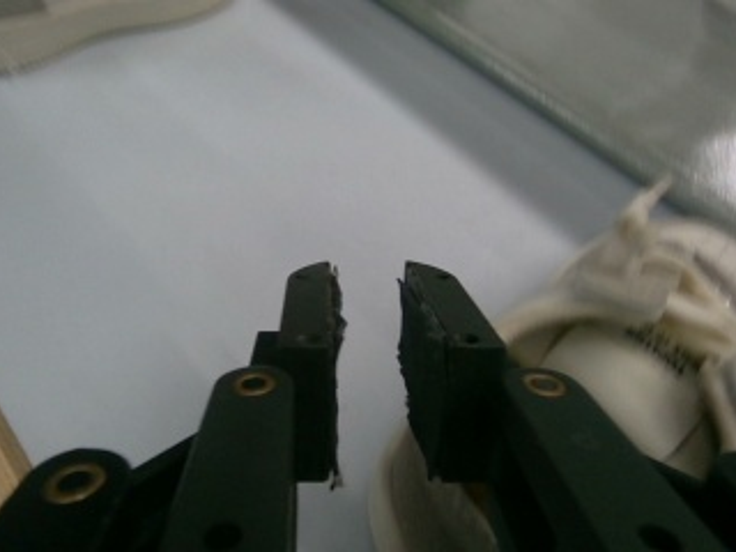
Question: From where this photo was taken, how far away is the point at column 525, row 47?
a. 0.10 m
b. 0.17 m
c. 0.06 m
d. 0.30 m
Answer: d

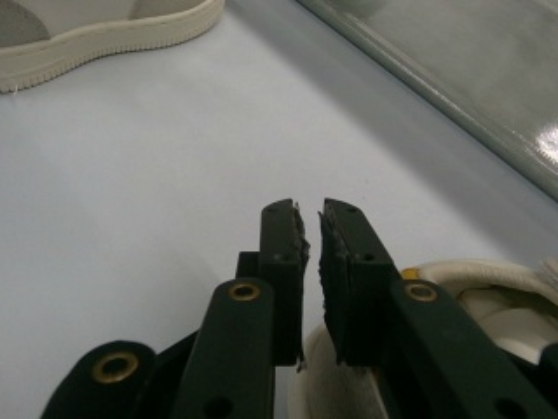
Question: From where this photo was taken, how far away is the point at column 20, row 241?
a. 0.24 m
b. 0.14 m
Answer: b

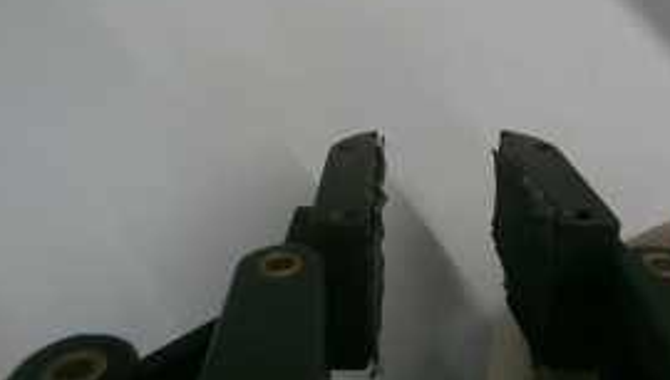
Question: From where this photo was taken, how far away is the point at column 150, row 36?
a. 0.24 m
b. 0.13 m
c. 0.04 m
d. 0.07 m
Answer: b

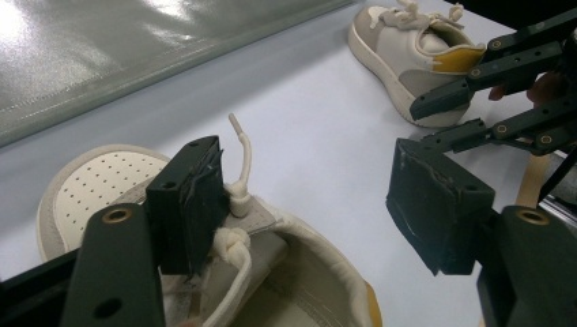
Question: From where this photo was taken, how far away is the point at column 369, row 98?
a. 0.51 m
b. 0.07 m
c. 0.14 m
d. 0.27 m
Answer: d

